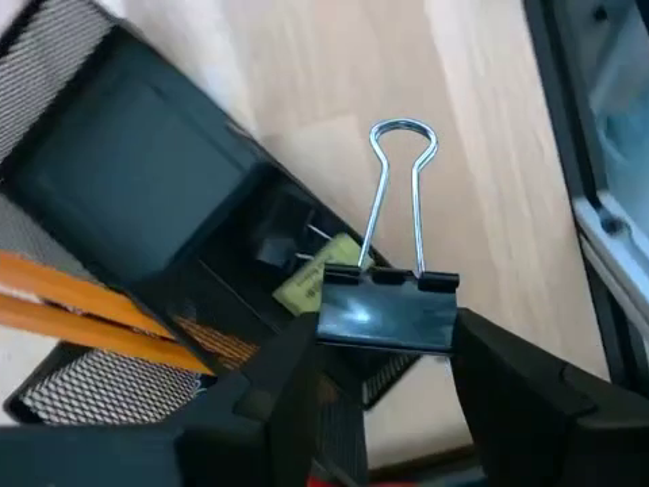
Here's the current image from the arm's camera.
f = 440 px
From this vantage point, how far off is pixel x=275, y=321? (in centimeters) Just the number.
20.5
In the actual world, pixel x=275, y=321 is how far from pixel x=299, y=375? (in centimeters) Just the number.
13.1
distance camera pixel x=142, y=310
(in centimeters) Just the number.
12.4
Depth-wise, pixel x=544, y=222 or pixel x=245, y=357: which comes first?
pixel x=245, y=357
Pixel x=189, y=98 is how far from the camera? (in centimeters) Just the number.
21.0
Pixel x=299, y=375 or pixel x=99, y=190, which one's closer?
pixel x=299, y=375
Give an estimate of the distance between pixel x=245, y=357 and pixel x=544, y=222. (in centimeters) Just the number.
15.2
